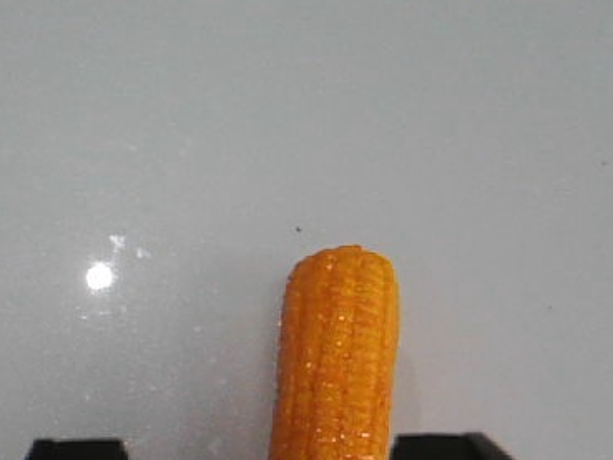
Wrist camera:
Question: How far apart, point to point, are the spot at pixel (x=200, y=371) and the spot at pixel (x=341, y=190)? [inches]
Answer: 4.3 inches

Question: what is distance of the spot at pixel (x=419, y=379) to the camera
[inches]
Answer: 12.7 inches

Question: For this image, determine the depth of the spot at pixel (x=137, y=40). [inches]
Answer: 16.6 inches

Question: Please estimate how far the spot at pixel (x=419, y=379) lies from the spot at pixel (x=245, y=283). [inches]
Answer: 3.2 inches

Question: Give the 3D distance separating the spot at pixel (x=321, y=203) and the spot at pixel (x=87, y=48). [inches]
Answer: 5.9 inches

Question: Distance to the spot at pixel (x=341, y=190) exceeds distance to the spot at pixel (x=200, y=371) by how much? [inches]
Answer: 2.2 inches

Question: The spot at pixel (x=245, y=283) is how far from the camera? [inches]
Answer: 13.5 inches

